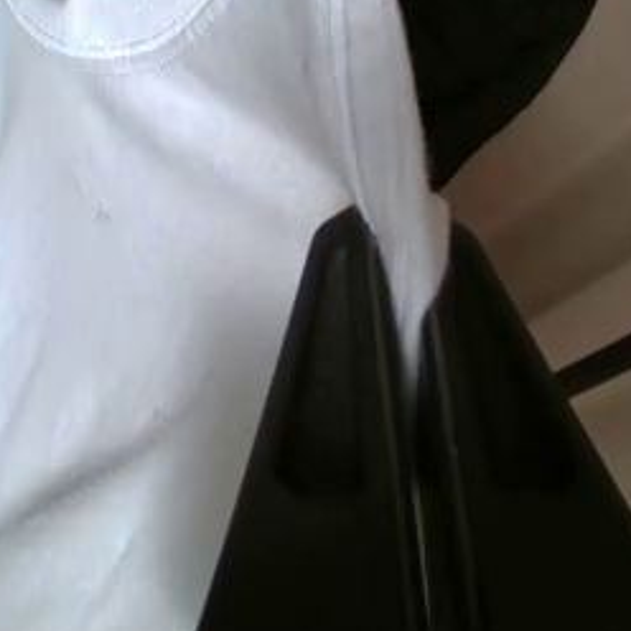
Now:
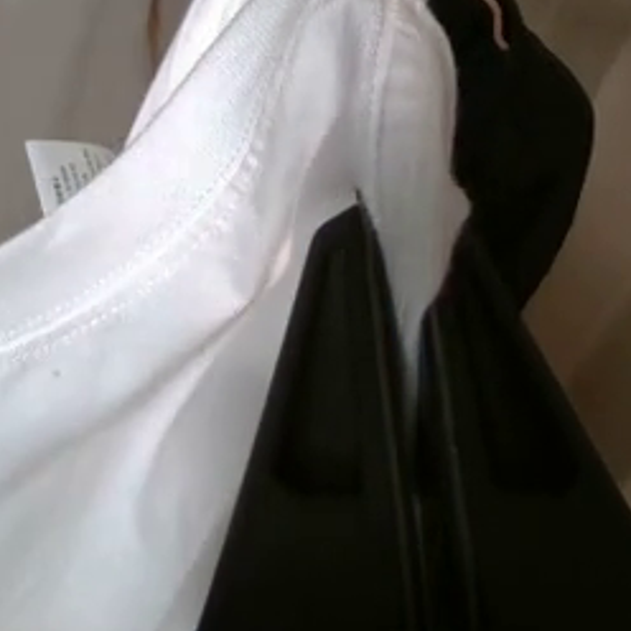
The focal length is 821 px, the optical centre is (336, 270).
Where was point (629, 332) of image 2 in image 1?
[566, 202]
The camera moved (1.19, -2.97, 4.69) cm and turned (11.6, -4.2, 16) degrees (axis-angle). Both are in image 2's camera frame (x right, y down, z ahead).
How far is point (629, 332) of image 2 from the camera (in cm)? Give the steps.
In image 1: (566, 202)
Lens distortion: small
With the camera's turn undone = (566, 202) rotated by (-11.6, 4.2, -16) degrees = (626, 296)
Disparity in y = 296 - 332 = -36 px
Pixels from centre = 296 - 270 = 26 px
Depth = (focal length * move down - pixels from centre * move ahead) / disparity = (821 * (-2.97) - 26 * 4.69) / (-36) = (-2438.37 - 121.94) / (-36) = -2560.31 / (-36) = 71.1 cm
